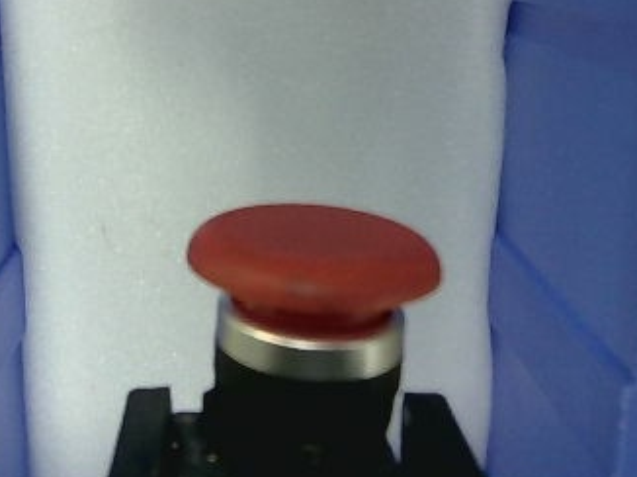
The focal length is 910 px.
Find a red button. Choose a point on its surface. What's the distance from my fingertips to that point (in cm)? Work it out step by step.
Where the fingertips would meet: at (298, 442), depth ≈ 16.0 cm
Red button: at (311, 270), depth ≈ 13.7 cm
Forward = object depth − fingertip depth = 13.7 − 16.0 = -2.3 cm
Right of the fingertips ≈ 0.0 cm
Down from the fingertips ≈ -3.4 cm
Distance = √(forward² + right² + down²) = √((-2.3)² + 0.0² + (-3.4)²) = 4.1 cm
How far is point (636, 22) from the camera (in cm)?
21.7
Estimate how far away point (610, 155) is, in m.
0.233
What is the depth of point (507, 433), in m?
0.318
